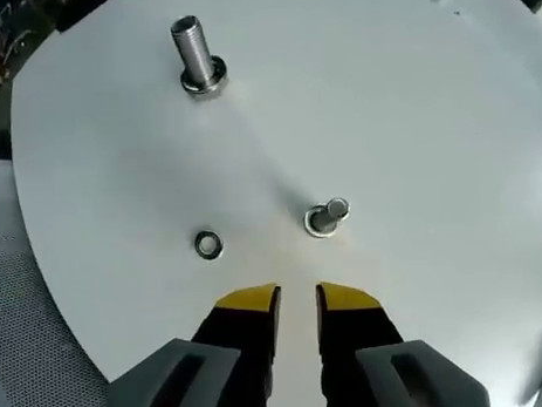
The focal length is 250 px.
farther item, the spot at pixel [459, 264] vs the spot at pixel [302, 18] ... The spot at pixel [302, 18].
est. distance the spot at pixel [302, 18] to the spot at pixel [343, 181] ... 168 mm.
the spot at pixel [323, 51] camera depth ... 180 mm.
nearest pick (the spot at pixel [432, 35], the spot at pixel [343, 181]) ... The spot at pixel [343, 181].
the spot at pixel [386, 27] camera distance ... 187 mm.
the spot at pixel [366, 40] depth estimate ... 183 mm.
